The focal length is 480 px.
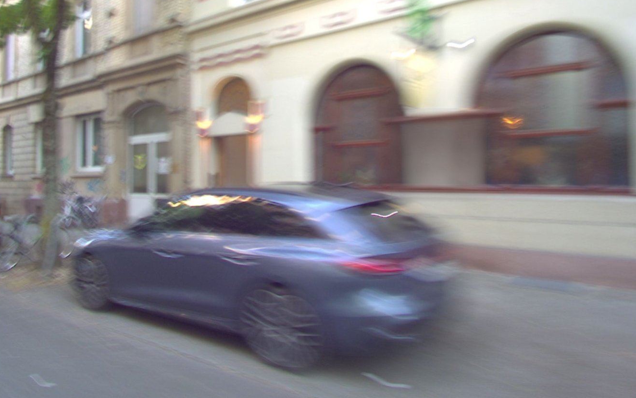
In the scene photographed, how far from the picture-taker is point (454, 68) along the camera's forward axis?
25.2 ft

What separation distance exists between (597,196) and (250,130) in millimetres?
6048

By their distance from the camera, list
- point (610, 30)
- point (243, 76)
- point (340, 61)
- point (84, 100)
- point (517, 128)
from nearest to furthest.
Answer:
1. point (610, 30)
2. point (517, 128)
3. point (340, 61)
4. point (243, 76)
5. point (84, 100)

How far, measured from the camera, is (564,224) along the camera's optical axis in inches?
275

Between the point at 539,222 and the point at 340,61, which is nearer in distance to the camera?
the point at 539,222

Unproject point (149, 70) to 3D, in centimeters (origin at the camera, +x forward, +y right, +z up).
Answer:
(1136, -418, 310)

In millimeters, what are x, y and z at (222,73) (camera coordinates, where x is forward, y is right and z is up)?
(10421, -2128, 2721)

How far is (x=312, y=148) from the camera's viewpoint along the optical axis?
31.1ft

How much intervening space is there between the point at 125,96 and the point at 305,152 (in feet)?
19.7

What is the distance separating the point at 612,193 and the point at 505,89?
194 centimetres

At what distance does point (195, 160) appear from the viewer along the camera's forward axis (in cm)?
1094

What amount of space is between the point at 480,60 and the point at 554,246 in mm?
2763

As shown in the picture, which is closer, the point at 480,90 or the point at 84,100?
the point at 480,90

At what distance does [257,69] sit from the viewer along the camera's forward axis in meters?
9.89

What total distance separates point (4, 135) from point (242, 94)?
12.4 m

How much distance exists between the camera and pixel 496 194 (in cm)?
763

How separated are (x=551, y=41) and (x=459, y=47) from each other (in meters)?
2.19

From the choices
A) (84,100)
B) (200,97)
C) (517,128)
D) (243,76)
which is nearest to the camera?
(517,128)

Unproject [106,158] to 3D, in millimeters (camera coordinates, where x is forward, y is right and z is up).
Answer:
(12807, -5918, 1088)

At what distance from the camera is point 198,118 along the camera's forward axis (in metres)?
10.8

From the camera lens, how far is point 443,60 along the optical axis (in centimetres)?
771

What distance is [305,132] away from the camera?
9324mm

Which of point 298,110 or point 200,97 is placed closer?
point 298,110
